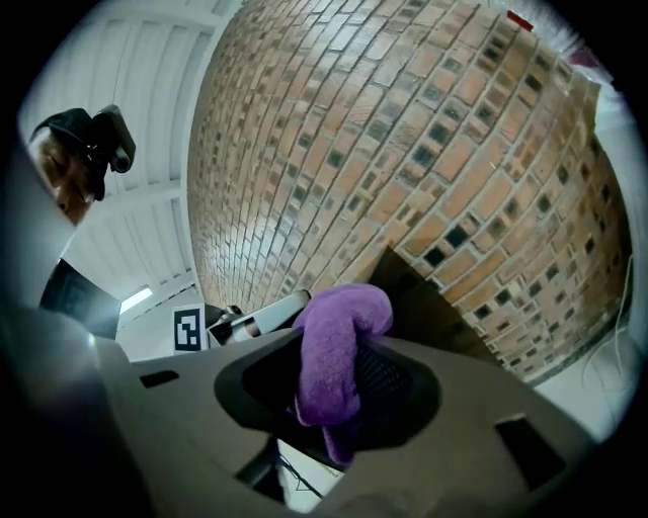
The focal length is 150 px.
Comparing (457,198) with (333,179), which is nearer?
(457,198)

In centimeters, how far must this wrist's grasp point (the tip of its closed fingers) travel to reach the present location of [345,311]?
2.6

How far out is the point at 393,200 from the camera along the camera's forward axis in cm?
34.9

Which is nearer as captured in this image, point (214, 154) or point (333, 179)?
point (333, 179)

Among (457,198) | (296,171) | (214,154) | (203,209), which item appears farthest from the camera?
(203,209)

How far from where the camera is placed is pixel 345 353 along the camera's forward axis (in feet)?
0.292

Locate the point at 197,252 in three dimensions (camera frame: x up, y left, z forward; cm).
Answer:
(2.0, 133.3, 132.6)

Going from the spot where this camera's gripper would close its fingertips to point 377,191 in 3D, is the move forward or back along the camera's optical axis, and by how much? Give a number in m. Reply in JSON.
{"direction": "forward", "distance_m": 0.254}

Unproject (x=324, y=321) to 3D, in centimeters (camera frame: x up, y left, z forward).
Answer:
(-4.5, 0.1, 9.7)

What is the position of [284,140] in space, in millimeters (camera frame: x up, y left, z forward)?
(375, 135, 422)

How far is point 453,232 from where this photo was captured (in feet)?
0.991

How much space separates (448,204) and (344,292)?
35.3 cm

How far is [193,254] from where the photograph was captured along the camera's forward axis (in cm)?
146.1

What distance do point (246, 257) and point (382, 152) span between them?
31.37 inches

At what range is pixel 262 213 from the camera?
23.52 inches

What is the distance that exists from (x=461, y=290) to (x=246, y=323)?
1.643ft

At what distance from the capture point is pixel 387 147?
304mm

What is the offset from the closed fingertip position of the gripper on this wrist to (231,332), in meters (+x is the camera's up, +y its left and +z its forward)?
(-0.041, 0.106, 0.048)

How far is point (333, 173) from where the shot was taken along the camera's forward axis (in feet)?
1.297

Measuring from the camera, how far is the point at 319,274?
0.568m

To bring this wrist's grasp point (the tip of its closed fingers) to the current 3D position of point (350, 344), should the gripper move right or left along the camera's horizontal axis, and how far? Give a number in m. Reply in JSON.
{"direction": "right", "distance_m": 0.024}

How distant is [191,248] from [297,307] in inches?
76.43

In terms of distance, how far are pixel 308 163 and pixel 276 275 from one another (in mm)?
510

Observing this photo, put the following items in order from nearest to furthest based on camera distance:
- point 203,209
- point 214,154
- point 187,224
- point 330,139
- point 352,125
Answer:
1. point 352,125
2. point 330,139
3. point 214,154
4. point 203,209
5. point 187,224

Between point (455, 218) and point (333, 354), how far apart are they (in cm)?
39.0

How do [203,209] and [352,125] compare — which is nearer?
[352,125]

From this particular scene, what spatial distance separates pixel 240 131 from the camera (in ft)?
1.604
